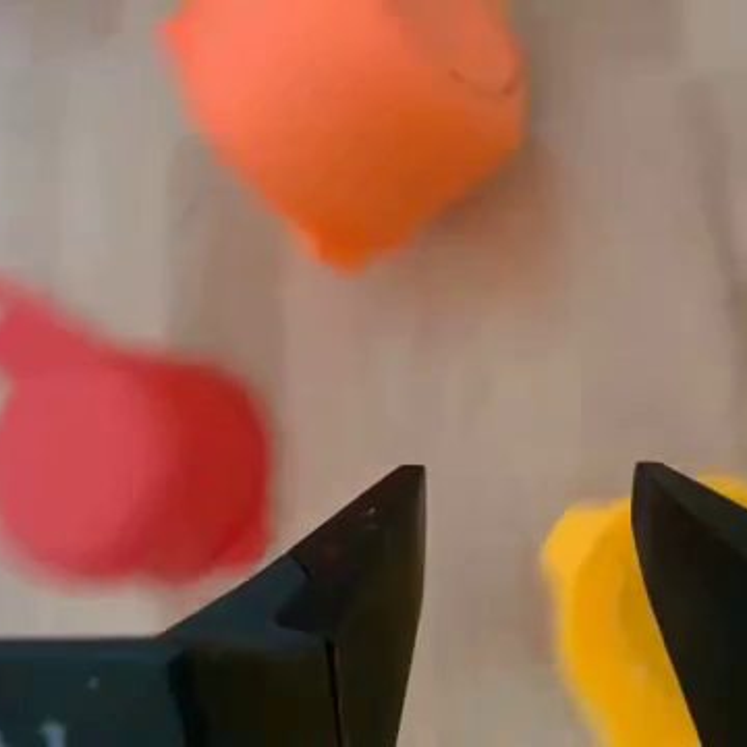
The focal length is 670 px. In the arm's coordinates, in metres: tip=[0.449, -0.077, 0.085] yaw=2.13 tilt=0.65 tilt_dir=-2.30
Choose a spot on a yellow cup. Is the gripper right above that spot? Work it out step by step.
Yellow cup: pixel (633, 621)
Where the gripper would land: (562, 520)
Offset right in the image ≈ 0.016 m
Offset up in the image ≈ -0.024 m
Image right, in the arm's axes = (cos(yaw), sin(yaw)) = (cos(2.13), sin(2.13)) = (-0.531, 0.848)
Image up, in the arm's axes = (-sin(yaw), cos(yaw)) = (-0.848, -0.531)
Move = offset right × image right + offset up × image up = 0.016 × (-0.531, 0.848) + (-0.024) × (-0.848, -0.531) = (0.012, 0.026) m
Target = tip + move = (0.449, -0.077) + (0.012, 0.026) = (0.461, -0.051) m
Distance to move = √(0.012² + 0.026²) = 0.029 m
Lined up (within 0.02 m)? 0.029 ≥ 0.02, so no
